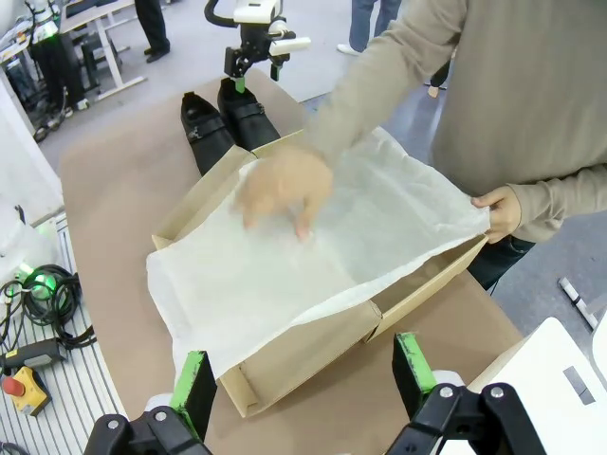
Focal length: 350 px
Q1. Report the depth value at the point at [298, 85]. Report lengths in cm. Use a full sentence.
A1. The depth of the point at [298, 85] is 209.3 cm.

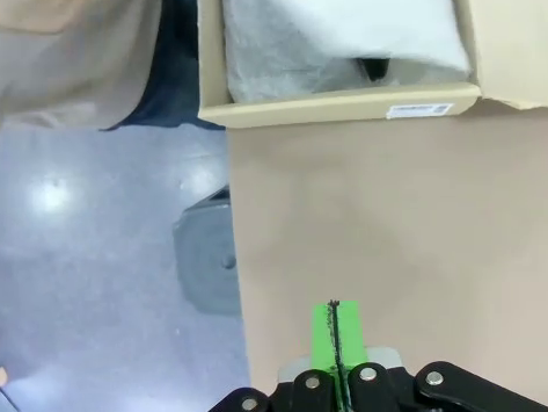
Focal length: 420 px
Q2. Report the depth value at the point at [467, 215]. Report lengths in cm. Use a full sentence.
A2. The depth of the point at [467, 215] is 38.5 cm.

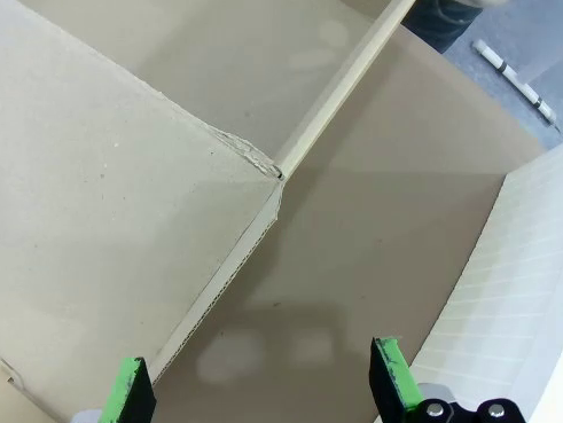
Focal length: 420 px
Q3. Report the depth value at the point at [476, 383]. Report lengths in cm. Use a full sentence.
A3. The depth of the point at [476, 383] is 16.4 cm.

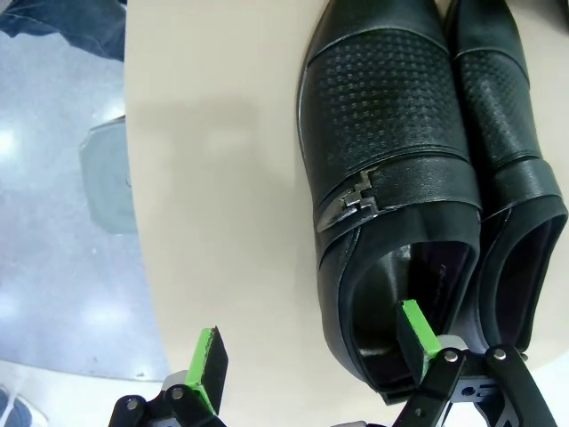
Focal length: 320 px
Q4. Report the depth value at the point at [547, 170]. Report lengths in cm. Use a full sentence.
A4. The depth of the point at [547, 170] is 14.3 cm.

